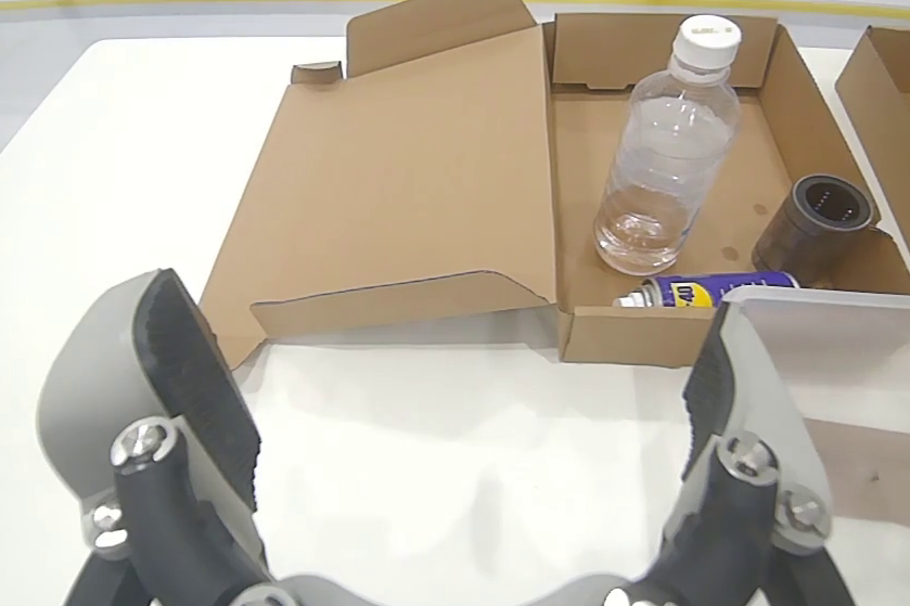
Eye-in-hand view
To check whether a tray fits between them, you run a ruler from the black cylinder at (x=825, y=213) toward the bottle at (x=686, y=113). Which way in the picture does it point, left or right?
left
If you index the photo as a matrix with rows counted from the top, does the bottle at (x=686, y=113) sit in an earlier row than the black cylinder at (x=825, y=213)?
yes
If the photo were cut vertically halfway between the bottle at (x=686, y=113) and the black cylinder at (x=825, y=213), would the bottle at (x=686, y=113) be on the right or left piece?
left
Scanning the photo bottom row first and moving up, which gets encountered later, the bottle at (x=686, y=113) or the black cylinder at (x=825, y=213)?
the bottle
